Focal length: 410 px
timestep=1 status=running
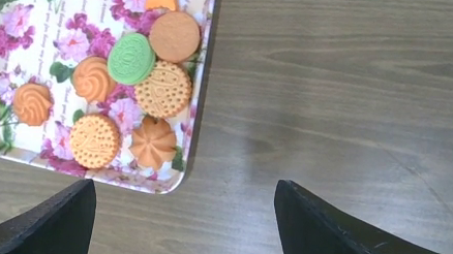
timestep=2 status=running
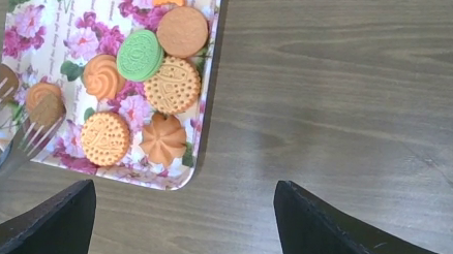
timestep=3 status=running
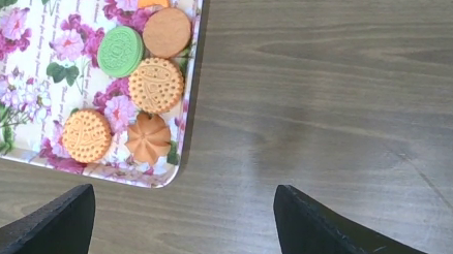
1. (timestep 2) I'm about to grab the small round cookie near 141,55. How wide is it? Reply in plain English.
4.1 centimeters
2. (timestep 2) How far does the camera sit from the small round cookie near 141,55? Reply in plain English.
Around 33.2 centimeters.
